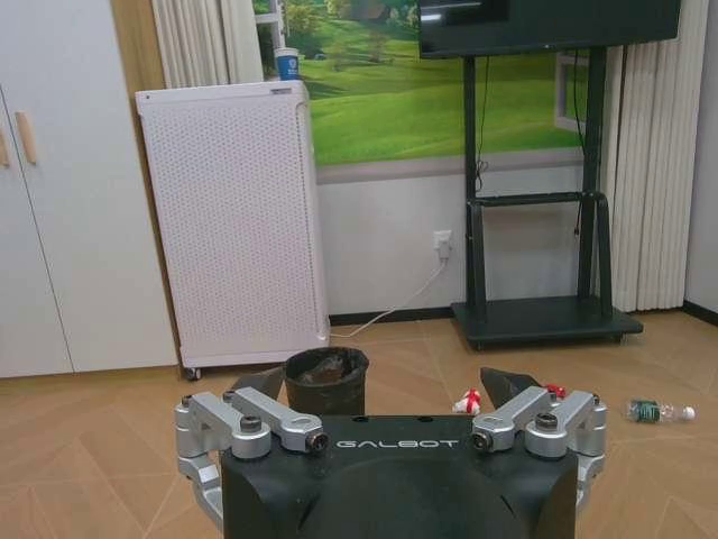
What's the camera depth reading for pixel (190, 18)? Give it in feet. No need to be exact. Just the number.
6

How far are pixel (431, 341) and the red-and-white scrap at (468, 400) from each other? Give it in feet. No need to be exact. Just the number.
2

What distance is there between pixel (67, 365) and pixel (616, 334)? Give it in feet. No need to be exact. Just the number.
7

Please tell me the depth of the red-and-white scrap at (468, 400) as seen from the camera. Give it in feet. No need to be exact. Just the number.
5

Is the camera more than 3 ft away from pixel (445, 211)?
Yes.

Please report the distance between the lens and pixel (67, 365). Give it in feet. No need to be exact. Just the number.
6

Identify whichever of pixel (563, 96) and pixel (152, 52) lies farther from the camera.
pixel (563, 96)

